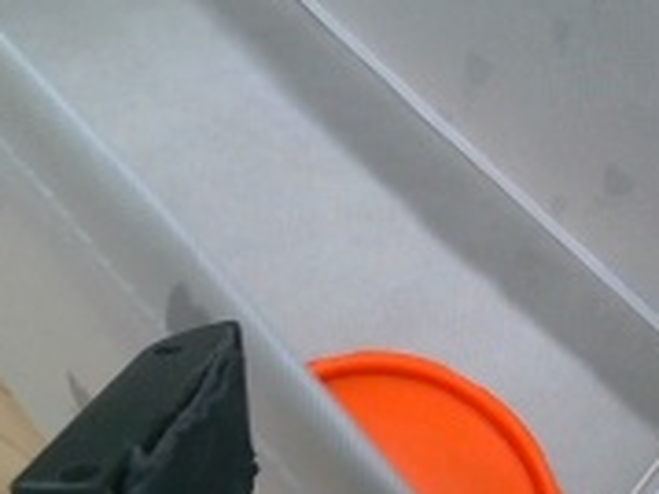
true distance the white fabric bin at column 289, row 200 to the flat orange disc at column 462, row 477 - 6.7 inches.
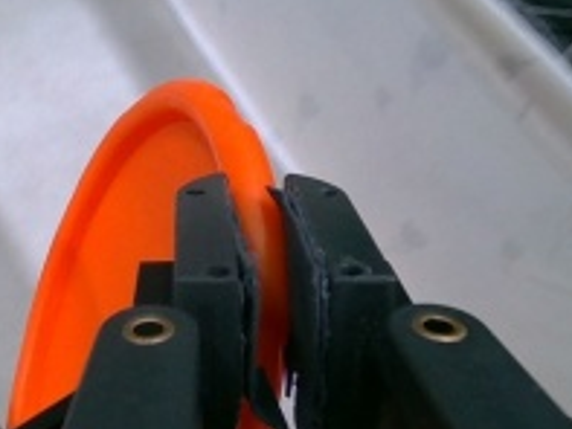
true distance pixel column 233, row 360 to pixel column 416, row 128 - 10.9 inches.
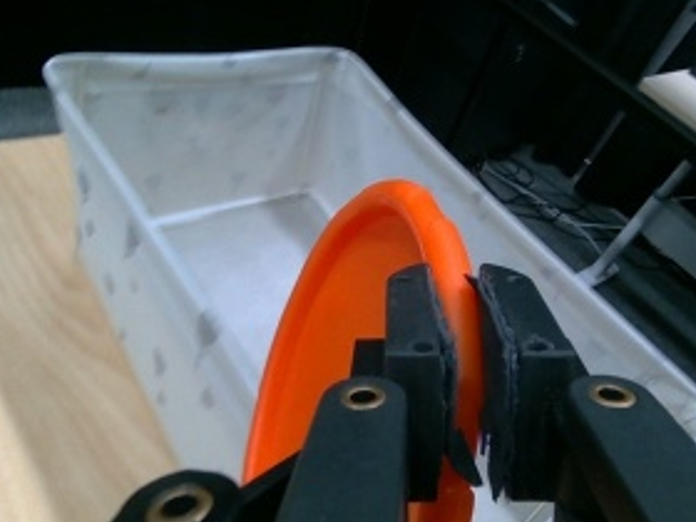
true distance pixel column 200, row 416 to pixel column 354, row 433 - 12.0 inches.
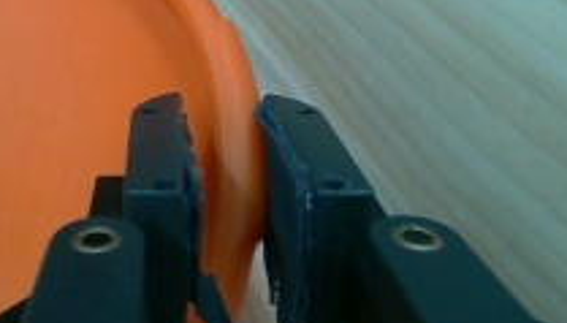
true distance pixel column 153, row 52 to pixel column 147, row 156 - 2.0 inches.
